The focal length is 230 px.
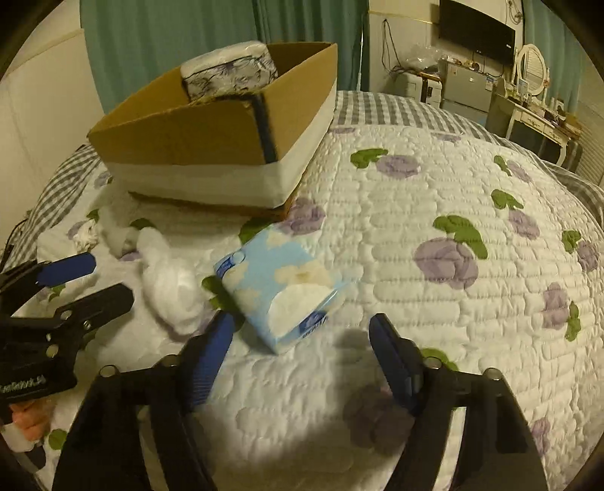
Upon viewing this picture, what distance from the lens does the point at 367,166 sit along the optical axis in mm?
212

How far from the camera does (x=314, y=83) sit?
148 mm

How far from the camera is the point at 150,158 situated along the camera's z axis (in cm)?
14.4

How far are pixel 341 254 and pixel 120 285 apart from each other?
14.5 centimetres

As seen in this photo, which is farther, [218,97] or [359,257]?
[359,257]

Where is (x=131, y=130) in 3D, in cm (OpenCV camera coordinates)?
(-12.7, -9.2, 12.2)

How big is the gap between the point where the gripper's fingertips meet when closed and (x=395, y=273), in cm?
6.5

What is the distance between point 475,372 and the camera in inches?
3.63

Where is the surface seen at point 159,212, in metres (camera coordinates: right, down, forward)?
(-0.155, -0.045, 0.218)

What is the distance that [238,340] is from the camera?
0.412ft

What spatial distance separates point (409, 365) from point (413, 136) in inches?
10.44

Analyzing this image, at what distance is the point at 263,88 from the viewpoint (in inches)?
3.83

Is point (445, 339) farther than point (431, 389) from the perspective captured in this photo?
Yes

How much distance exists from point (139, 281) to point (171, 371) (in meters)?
0.121

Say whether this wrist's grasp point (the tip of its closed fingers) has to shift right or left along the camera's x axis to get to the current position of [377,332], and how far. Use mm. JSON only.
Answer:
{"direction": "right", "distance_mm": 35}

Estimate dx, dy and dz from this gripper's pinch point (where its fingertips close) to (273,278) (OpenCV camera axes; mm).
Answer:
(-17, -22, 1)

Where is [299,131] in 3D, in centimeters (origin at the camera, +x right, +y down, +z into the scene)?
(-0.1, -8.7, 15.1)

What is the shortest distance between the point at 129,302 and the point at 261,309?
8.4cm

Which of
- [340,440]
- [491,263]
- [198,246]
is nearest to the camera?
[340,440]

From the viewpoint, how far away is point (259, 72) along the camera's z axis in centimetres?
16.6

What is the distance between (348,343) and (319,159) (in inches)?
7.22

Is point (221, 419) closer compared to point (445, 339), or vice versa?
point (221, 419)

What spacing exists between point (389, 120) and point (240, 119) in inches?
9.78

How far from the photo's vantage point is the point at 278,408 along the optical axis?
94 millimetres

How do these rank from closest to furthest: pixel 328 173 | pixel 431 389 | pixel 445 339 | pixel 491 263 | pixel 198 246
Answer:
pixel 431 389 < pixel 445 339 < pixel 491 263 < pixel 198 246 < pixel 328 173

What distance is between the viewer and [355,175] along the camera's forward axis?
20.7cm

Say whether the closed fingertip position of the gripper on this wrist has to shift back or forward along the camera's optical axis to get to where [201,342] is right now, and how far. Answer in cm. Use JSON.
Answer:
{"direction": "back", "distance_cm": 4.5}
